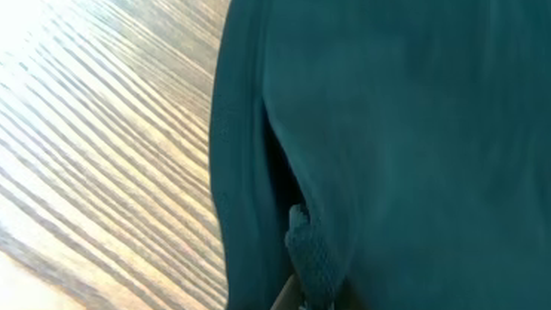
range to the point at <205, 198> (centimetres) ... 31.9
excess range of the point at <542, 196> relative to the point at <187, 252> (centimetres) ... 7.6
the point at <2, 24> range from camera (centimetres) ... 27.6
